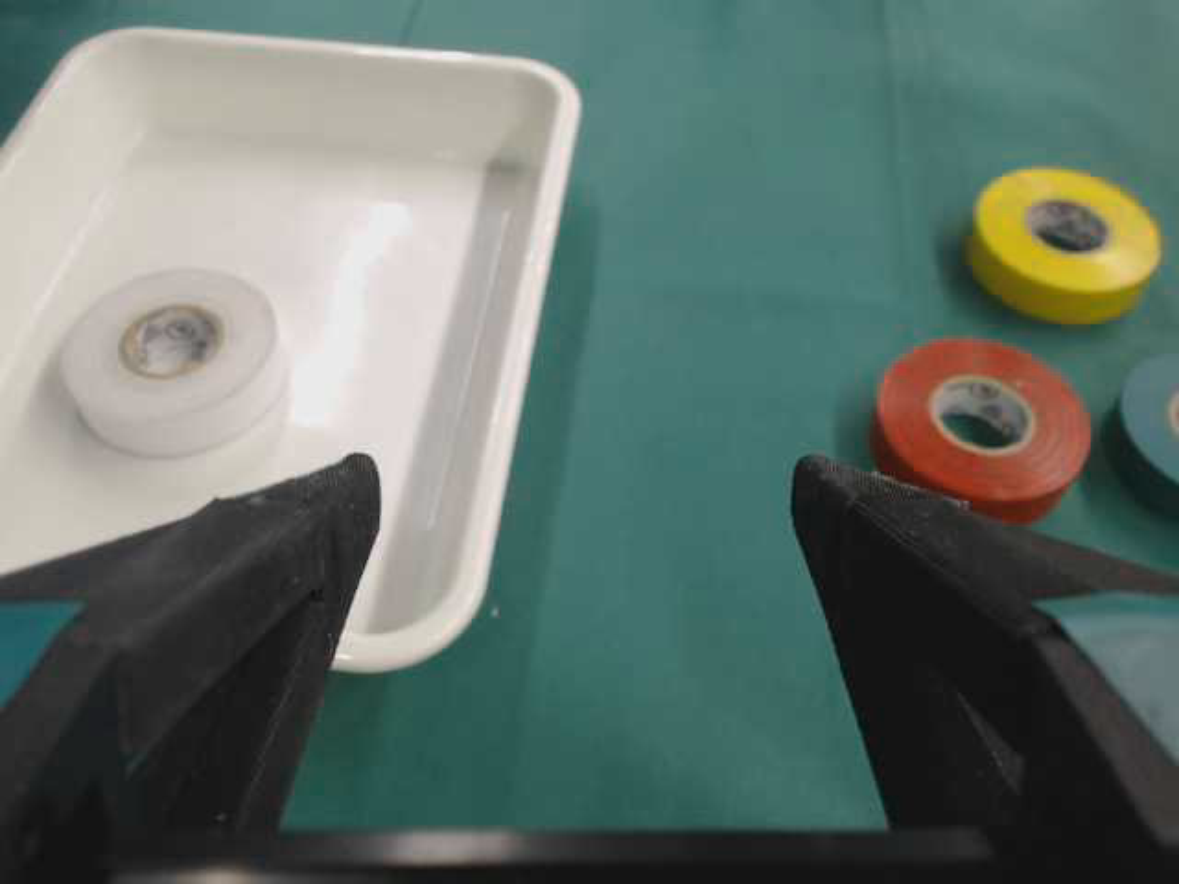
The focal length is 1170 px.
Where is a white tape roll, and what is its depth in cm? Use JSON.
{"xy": [174, 363], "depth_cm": 42.7}
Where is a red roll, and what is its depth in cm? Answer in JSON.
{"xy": [980, 424], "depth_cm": 43.3}
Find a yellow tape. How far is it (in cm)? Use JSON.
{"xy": [1065, 249], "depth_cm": 50.3}
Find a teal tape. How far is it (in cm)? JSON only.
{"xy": [1144, 428], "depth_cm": 41.7}
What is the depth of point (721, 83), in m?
0.568
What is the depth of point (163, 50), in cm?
51.5
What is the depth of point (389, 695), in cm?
36.6
